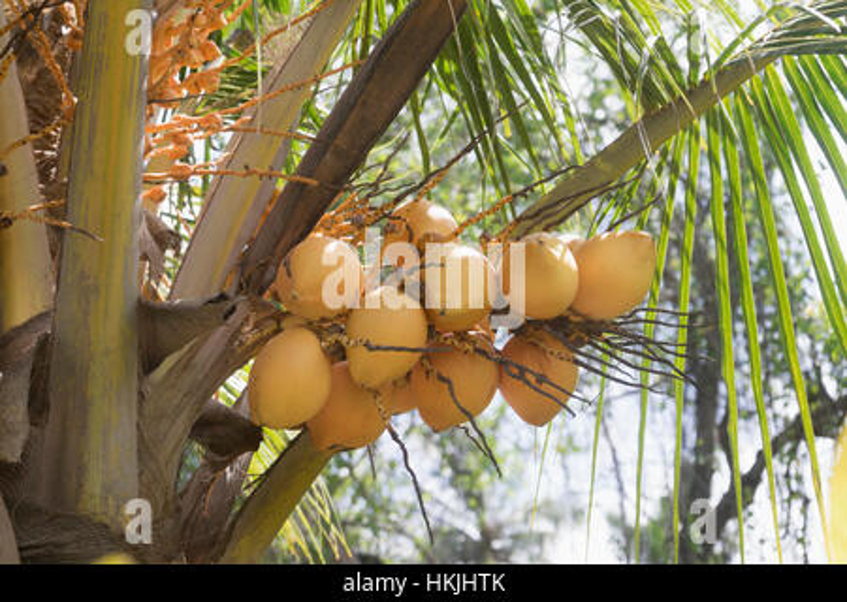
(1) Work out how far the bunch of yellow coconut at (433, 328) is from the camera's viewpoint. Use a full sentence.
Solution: Along the camera's viewing axis, the bunch of yellow coconut at (433, 328) is 327 cm out.
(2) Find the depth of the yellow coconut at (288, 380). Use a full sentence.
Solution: The yellow coconut at (288, 380) sits 318 cm from the camera.
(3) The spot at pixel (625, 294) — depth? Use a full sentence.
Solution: Looking through the camera, the spot at pixel (625, 294) is about 334 cm away.
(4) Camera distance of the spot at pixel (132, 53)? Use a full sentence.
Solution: In camera coordinates, the spot at pixel (132, 53) has a depth of 308 cm.
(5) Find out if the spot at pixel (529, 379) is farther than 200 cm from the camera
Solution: yes
